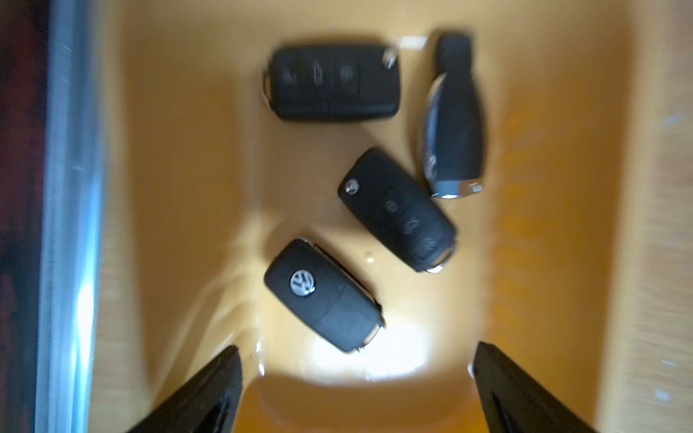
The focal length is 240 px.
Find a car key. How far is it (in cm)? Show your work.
Pixel: (395, 209)
Endpoints: (353, 166), (446, 261)
Apparent span = sqrt((446 - 353)**2 + (261 - 166)**2) = 133 px
Physical span ~ 7.2 cm
Depth = focal length * physical span / apparent span = 240 * 7.2 / 133 = 13.0 cm
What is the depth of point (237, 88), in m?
0.121
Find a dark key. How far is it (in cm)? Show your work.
Pixel: (335, 82)
Endpoints: (268, 83), (399, 82)
Apparent span = sqrt((399 - 268)**2 + (83 - 82)**2) = 131 px
Physical span ~ 6.6 cm
Depth = focal length * physical span / apparent span = 240 * 6.6 / 131 = 12.1 cm
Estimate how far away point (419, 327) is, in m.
0.150
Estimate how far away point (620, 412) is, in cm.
16.5
